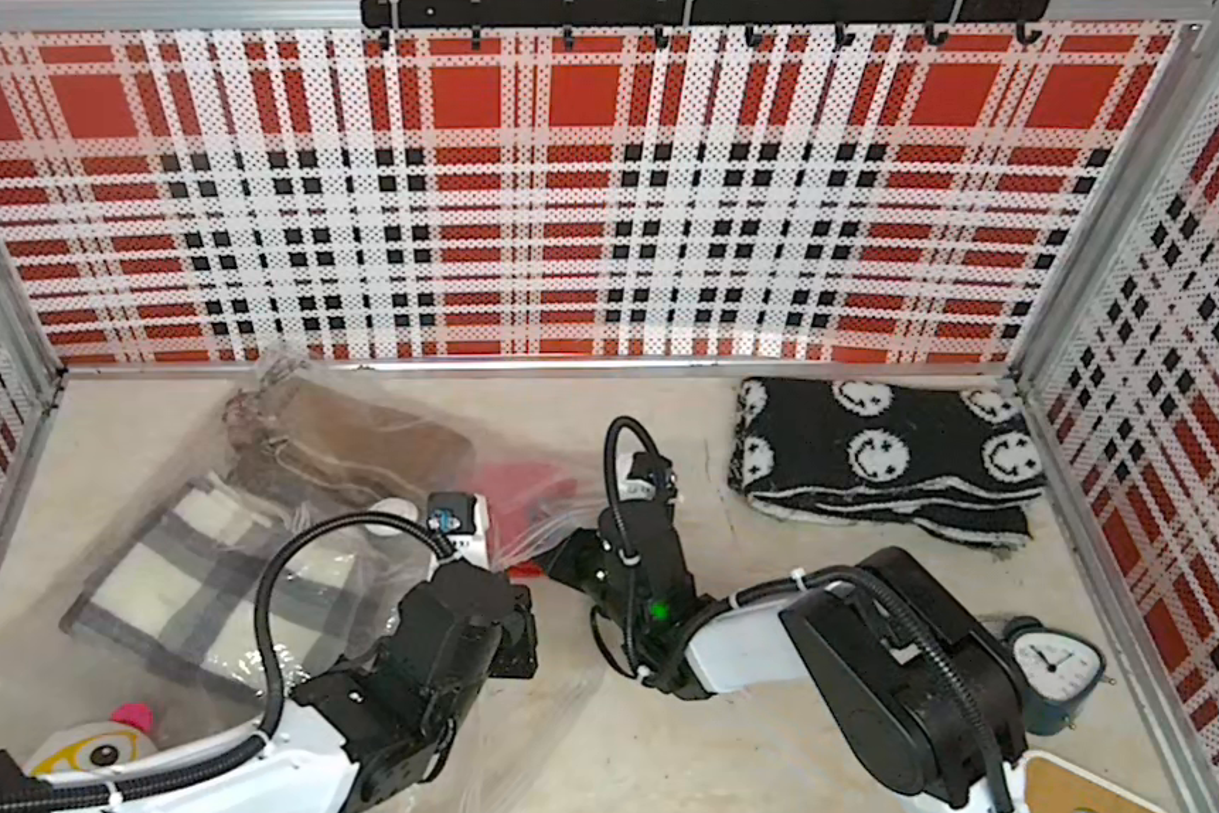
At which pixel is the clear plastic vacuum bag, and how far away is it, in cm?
(322, 503), 105.4 cm
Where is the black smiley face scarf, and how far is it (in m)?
(964, 461), 1.077 m
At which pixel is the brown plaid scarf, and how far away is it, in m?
(286, 429), 1.098 m
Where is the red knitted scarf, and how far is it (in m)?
(508, 493), 0.904 m
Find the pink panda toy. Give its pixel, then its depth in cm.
(129, 731), 88.5 cm
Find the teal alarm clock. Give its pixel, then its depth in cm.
(1056, 670), 93.0 cm
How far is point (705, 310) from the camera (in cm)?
124.7
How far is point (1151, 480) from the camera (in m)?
1.057
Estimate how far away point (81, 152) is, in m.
1.051
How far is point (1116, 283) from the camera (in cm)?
111.6
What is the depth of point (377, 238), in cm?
115.3
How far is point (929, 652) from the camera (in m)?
0.620
